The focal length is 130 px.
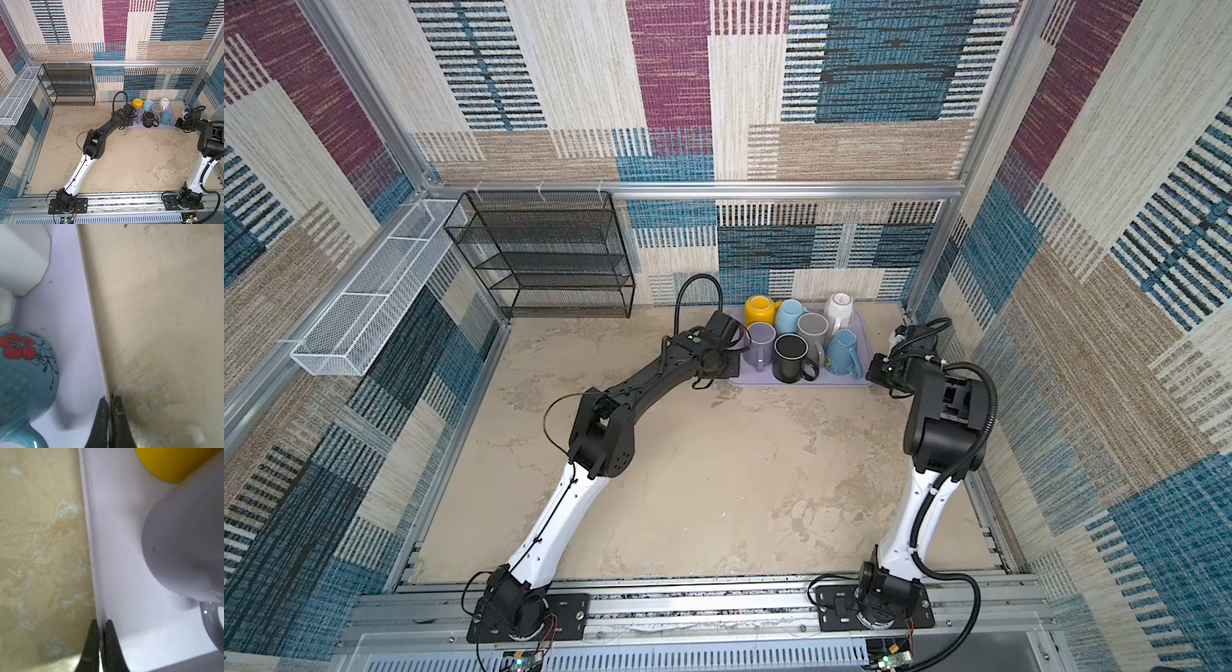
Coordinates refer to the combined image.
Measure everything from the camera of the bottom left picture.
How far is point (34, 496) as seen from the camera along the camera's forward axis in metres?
0.096

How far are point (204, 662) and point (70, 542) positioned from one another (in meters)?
0.148

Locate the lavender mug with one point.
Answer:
(215, 535)

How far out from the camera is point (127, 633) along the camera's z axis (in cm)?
10.4

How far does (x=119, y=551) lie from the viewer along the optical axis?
0.342ft

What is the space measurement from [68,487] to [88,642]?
106 millimetres

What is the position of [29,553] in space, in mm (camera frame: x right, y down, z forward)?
(-63, -5, 94)

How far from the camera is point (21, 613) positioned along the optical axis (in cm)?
9.1

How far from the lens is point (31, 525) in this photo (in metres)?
0.094

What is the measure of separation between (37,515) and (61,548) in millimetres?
30

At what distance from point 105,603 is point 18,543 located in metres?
0.080

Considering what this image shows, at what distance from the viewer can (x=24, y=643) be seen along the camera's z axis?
0.299 ft

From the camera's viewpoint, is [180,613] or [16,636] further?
[180,613]

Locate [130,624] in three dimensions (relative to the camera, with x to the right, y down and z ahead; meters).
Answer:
(0.015, 0.049, 0.104)

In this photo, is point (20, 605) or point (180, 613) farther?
point (180, 613)

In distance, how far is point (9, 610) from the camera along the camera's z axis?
90 mm

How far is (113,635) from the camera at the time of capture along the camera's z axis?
3.05 inches
